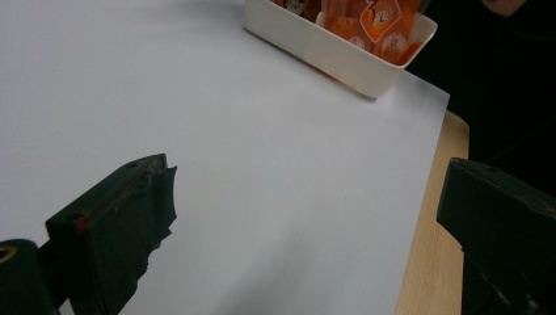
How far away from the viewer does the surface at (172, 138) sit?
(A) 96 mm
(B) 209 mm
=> B
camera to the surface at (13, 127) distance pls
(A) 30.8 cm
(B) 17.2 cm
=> B
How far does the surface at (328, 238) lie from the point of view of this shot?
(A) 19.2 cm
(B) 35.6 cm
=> A
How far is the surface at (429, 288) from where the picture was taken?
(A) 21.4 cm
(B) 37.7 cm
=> A
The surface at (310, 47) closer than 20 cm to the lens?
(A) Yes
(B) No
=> B
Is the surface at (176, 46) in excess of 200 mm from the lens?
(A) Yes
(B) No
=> A
